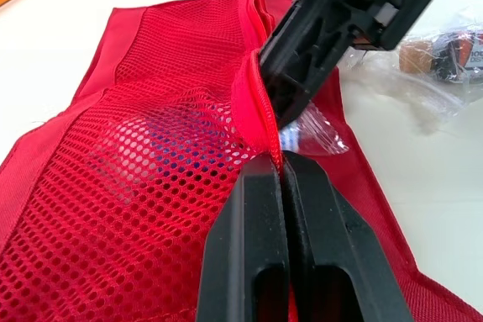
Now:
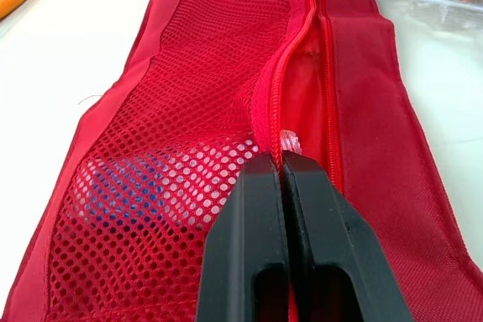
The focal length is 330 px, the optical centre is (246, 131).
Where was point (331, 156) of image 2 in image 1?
hidden
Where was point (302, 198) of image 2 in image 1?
on the gripper
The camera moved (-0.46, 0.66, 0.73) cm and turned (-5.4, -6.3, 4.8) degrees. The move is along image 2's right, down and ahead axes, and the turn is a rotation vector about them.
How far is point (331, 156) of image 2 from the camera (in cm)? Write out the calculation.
In image 1: hidden, so can't triangulate
Depth by eye: about 12.9 cm
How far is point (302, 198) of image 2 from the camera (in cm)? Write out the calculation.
In image 1: it moves with the camera, so can't triangulate
Depth by eye: about 6.9 cm
